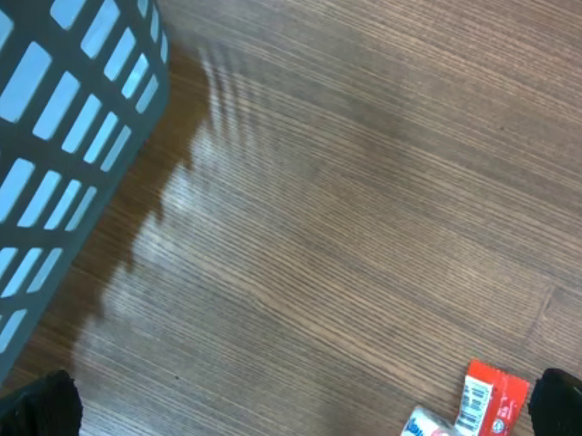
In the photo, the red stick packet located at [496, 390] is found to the right of the gripper.
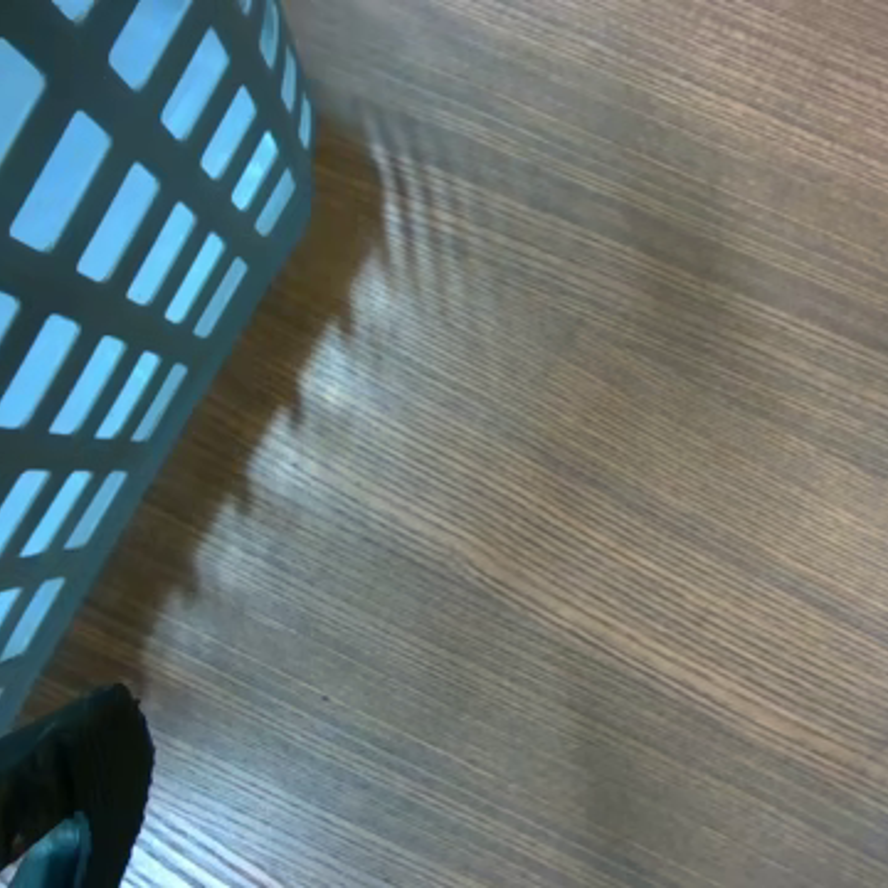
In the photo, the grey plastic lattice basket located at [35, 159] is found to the left of the gripper.
